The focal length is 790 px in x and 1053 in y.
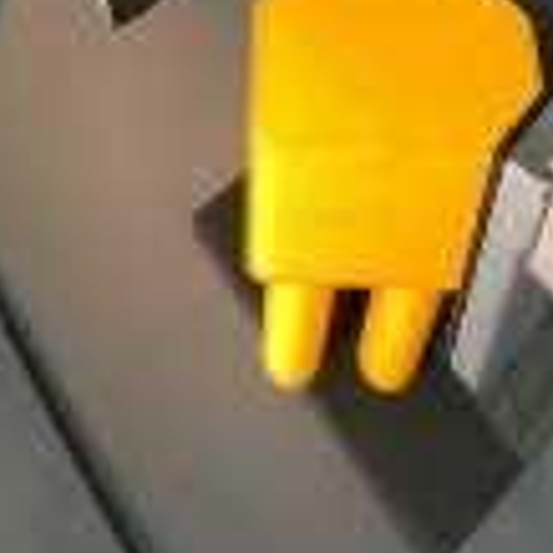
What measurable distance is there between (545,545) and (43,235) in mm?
243

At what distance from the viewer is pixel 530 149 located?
115mm

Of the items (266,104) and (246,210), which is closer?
(266,104)

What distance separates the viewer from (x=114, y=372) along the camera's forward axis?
1.154 feet

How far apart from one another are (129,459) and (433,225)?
8.21 inches

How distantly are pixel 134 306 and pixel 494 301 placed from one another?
0.770 feet

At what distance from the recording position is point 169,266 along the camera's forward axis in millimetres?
331

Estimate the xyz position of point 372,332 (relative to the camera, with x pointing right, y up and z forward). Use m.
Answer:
(0.029, -0.013, 0.239)

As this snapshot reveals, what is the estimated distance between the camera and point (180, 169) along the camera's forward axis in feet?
1.07

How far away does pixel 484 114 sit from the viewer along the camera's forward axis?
0.562 feet

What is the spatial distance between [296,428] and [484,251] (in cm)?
18.2

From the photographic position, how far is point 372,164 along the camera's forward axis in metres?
0.17

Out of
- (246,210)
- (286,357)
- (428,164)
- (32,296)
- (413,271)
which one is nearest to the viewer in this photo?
(428,164)

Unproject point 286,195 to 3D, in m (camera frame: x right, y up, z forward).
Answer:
(0.002, 0.013, 0.172)

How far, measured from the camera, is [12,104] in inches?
14.92

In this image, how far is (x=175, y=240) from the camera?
32.9cm

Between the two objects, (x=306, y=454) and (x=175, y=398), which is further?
(x=175, y=398)

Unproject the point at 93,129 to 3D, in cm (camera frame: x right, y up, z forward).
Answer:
(-8.1, 4.9, 35.1)

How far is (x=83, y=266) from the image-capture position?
359mm

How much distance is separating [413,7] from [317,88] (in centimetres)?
3.0

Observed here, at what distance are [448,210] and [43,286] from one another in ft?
0.81

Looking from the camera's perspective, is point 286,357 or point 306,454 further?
point 306,454

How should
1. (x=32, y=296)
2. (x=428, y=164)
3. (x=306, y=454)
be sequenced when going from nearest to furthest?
(x=428, y=164) → (x=306, y=454) → (x=32, y=296)
